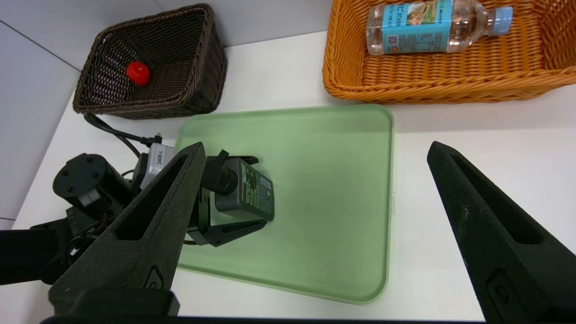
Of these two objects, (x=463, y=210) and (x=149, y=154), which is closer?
(x=463, y=210)

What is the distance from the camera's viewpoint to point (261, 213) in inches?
15.42

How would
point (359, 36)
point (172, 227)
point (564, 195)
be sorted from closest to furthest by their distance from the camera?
point (172, 227)
point (564, 195)
point (359, 36)

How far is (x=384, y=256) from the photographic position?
1.166 ft

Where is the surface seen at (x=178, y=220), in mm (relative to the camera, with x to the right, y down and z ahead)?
(-34, 17, 88)

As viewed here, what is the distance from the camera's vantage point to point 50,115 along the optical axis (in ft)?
2.373

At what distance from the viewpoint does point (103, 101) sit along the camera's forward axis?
0.593m

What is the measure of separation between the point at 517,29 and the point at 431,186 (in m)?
0.244

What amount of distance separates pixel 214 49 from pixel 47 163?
527 mm

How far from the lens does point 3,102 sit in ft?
2.105

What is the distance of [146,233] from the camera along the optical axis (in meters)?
0.074

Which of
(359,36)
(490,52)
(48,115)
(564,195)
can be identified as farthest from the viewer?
(48,115)

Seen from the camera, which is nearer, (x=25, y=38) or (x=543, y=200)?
(x=543, y=200)

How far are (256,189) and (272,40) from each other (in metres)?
0.326

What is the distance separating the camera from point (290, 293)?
38.2 cm

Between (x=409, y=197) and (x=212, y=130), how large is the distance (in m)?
0.351

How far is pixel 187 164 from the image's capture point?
3.95 inches

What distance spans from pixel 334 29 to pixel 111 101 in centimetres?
48.3

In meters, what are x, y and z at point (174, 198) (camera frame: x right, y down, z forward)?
(-0.034, 0.010, 0.086)

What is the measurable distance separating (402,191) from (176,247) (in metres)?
0.341

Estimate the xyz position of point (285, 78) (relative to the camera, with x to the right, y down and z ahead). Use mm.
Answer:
(-8, -153, 519)

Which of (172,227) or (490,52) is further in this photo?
(490,52)

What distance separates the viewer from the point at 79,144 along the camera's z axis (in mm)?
677
